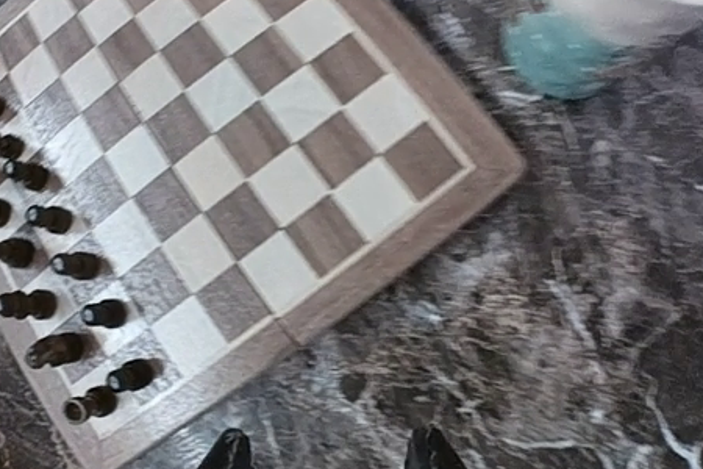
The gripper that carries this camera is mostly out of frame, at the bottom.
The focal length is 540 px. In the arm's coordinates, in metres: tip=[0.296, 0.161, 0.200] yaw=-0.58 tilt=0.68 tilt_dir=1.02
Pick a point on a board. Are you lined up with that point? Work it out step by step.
Board: at (260, 147)
Where the gripper would land if lowered straight down: (338, 361)
Error right in the picture ≈ -0.039 m
Error up in the picture ≈ 0.108 m
Picture right, in the arm's axes = (cos(yaw), sin(yaw)) = (cos(-0.58), sin(-0.58)) = (0.836, -0.548)
Picture up, in the arm's axes = (-sin(yaw), cos(yaw)) = (0.548, 0.836)
Move = error right × picture right + error up × picture up = -0.039 × (0.836, -0.548) + 0.108 × (0.548, 0.836) = (0.027, 0.112) m
Target = tip + move = (0.296, 0.161) + (0.027, 0.112) = (0.323, 0.273) m
Distance to move = √(0.027² + 0.112²) = 0.115 m
Lined up (within 0.02 m)? 0.115 ≥ 0.02, so no
